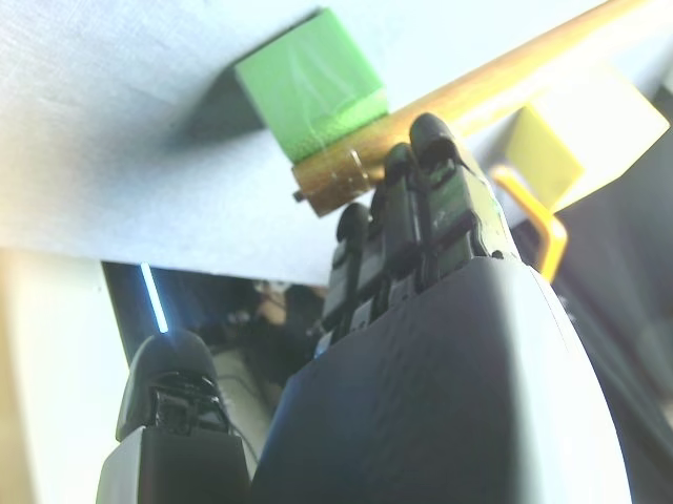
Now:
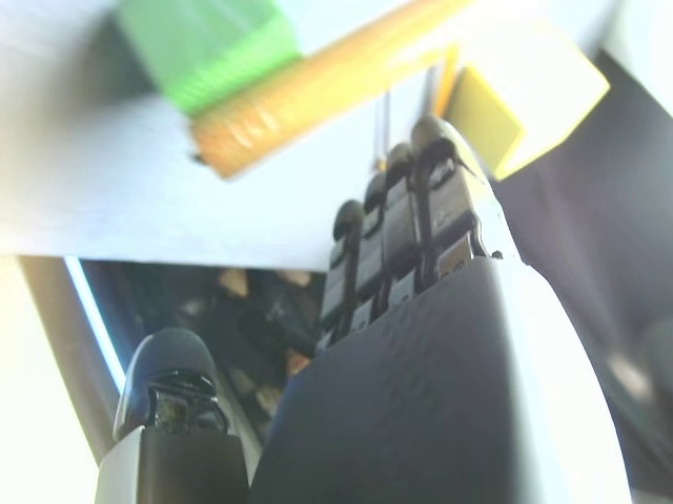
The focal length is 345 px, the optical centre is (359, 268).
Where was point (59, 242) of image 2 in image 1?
[149, 251]
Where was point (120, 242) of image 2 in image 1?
[200, 254]
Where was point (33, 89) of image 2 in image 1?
[159, 128]
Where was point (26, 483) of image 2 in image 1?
[91, 466]
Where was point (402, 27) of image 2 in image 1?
[478, 88]
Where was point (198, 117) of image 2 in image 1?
[299, 162]
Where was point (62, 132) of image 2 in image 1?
[174, 163]
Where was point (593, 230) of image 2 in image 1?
[647, 266]
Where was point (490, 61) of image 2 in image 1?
[549, 101]
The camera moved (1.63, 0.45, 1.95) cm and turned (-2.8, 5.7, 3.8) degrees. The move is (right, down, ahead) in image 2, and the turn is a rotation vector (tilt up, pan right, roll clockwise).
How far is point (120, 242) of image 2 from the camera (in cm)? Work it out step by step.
In image 1: (200, 254)
Lens distortion: small
With the camera's turn undone = (200, 254) rotated by (2.8, -5.7, -3.8) degrees = (155, 248)
Disparity in x = 155 - 120 = 35 px
Pixels from centre = 155 - 359 = -204 px
Depth = (focal length * move right - pixels from centre * move ahead) / disparity = (345 * 1.63 - (-204) * 1.95) / 35 = (562.35 - (-397.8)) / 35 = 960.15 / 35 = 27.4 cm
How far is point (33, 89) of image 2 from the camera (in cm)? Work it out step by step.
In image 1: (159, 128)
Lens distortion: too large to triangulate
Depth ≈ 15.2 cm
